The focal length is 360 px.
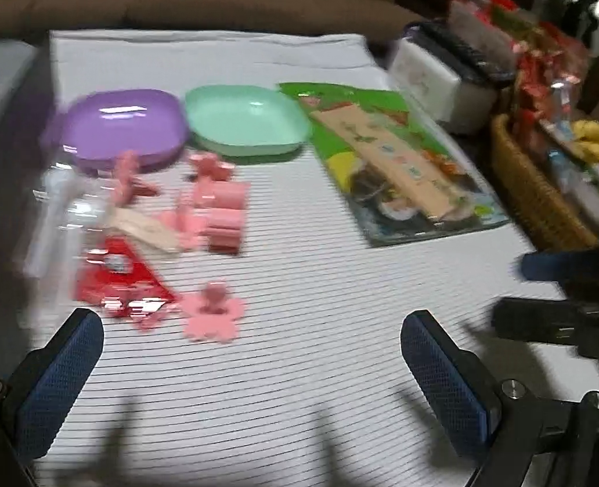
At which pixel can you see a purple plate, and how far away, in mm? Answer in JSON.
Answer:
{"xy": [116, 124], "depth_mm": 317}

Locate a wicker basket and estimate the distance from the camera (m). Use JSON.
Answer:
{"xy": [531, 188], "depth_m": 0.343}

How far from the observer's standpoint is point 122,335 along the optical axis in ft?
0.644

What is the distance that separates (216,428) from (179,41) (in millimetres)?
561

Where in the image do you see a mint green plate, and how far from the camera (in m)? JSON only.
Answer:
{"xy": [245, 119], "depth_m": 0.385}

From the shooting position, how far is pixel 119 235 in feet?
0.769

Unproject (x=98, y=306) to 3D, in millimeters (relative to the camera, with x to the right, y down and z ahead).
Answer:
(-126, 43, 201)

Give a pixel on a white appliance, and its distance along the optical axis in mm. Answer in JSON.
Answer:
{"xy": [445, 79], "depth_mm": 443}

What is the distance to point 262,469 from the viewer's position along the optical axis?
0.171 metres

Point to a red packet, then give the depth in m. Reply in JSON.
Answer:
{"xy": [119, 281], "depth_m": 0.212}

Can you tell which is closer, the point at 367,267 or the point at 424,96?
the point at 367,267

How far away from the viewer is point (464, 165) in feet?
1.423

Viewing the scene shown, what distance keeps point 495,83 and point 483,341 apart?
364 mm

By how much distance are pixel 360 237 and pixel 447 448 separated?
18.7 cm

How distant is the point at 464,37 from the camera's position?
1.630 feet

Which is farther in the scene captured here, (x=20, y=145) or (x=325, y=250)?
(x=325, y=250)

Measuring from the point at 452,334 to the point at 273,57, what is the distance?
1.586ft

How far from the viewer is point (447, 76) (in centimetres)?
44.1

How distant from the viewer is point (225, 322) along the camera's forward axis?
0.221 meters

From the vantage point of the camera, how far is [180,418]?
177 mm

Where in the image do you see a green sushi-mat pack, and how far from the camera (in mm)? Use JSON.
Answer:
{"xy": [393, 159], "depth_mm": 391}

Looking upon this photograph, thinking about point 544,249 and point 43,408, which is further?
point 544,249

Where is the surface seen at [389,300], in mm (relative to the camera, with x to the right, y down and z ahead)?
(71, 45, 270)
